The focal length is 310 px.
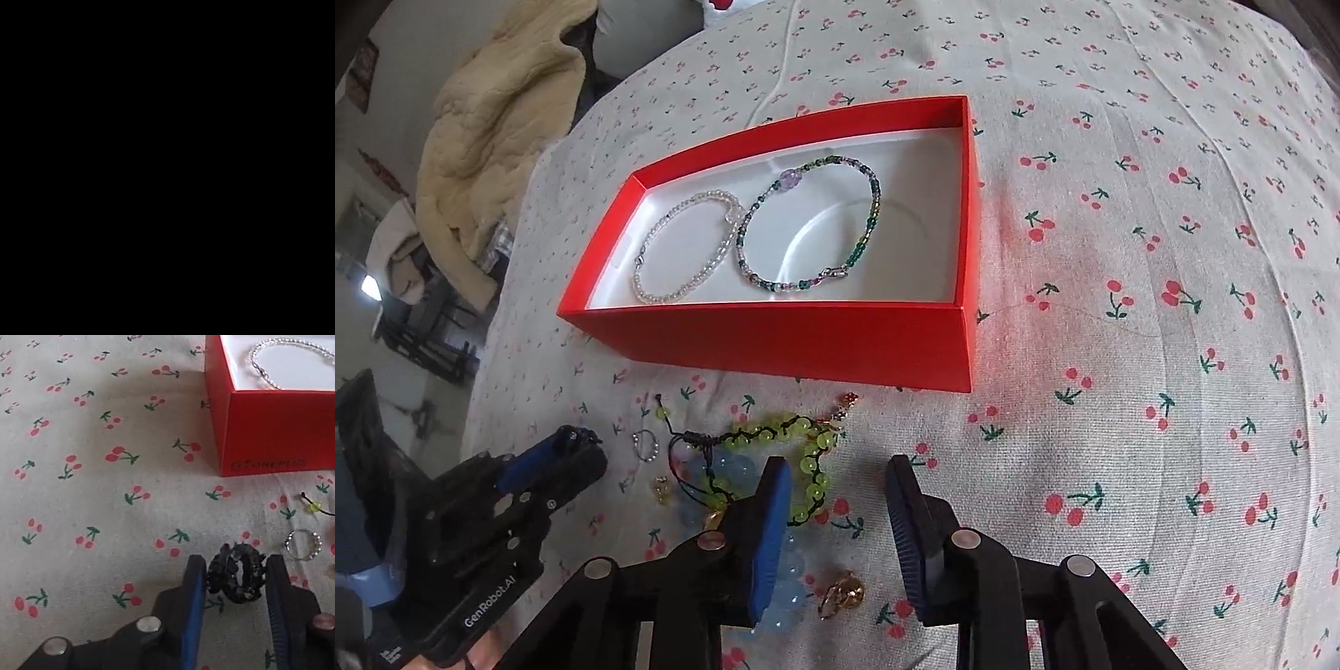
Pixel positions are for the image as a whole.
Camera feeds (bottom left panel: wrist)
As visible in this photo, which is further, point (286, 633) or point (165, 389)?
point (165, 389)

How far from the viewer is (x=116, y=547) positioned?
13.9 cm

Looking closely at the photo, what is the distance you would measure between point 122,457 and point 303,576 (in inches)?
4.27

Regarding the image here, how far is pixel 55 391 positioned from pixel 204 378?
0.344ft

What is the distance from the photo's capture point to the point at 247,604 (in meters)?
0.124

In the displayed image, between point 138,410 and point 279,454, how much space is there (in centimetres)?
8.8

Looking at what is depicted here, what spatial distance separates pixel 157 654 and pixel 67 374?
20.4 cm

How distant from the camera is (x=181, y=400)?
0.183m

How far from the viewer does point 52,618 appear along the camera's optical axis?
12.7 centimetres

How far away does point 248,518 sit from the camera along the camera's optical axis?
14.2 centimetres

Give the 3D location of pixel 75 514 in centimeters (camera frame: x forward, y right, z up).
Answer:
(14.9, -4.6, -0.6)

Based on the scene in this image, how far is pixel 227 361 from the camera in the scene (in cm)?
12.1

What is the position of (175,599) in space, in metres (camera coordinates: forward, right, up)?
(0.093, 0.002, -0.030)

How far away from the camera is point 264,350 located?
15.6 centimetres

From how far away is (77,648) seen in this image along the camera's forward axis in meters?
0.078

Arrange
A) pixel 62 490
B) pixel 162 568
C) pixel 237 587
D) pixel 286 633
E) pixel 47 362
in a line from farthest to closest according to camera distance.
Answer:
pixel 47 362
pixel 62 490
pixel 162 568
pixel 237 587
pixel 286 633

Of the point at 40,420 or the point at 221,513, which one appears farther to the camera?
the point at 40,420
